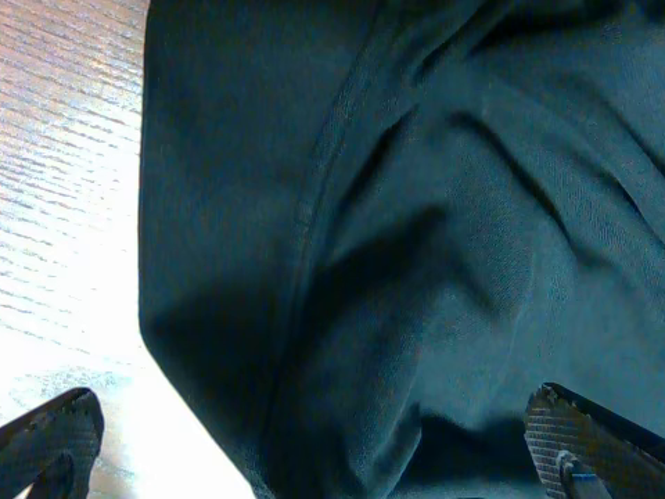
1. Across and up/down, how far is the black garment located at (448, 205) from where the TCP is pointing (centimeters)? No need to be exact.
You'd go 5 centimeters to the right and 1 centimeter up.
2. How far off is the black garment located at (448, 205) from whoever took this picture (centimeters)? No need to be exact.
I'd estimate 18 centimeters.
